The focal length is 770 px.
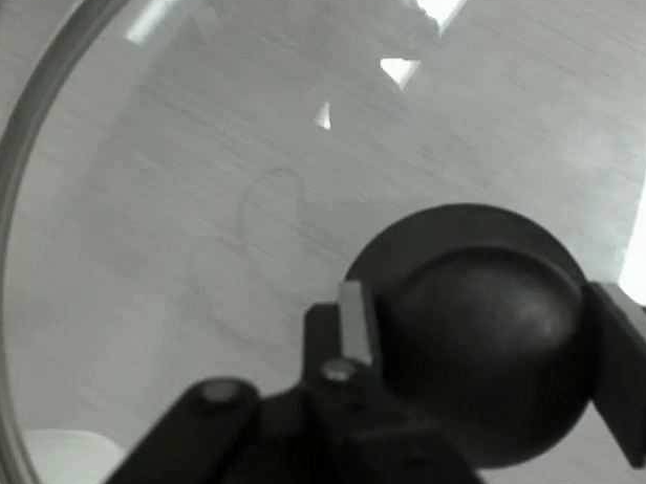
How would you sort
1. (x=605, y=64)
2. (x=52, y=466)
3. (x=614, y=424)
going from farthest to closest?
(x=605, y=64) → (x=52, y=466) → (x=614, y=424)

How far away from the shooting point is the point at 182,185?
0.399 m

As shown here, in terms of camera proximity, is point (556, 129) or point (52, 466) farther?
point (556, 129)

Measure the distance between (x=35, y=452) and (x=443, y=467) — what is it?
17.1 centimetres

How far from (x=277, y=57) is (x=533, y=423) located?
270mm

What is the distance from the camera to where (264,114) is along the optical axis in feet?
1.284

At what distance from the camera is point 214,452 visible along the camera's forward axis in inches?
4.10

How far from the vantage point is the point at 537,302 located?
15.6cm

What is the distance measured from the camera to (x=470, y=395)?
0.155m

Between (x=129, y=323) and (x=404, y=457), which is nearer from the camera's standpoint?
(x=404, y=457)

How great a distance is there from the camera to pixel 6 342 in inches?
9.00

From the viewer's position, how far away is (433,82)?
1.236 ft

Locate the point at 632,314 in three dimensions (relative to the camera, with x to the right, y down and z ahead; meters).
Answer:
(0.060, 0.014, 0.149)

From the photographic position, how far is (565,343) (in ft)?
0.510

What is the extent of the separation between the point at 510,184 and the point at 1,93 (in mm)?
270

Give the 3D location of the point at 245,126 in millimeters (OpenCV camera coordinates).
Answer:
(-39, -59, 393)

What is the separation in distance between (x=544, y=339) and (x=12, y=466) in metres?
0.159

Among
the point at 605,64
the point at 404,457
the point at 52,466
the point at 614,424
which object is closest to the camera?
the point at 404,457

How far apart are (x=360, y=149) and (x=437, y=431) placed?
0.291 m

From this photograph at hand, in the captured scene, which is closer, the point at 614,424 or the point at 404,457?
the point at 404,457

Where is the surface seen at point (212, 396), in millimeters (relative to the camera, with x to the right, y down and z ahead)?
(-17, 23, 115)

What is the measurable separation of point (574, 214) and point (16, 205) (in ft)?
0.844

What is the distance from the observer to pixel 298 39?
38.0 cm
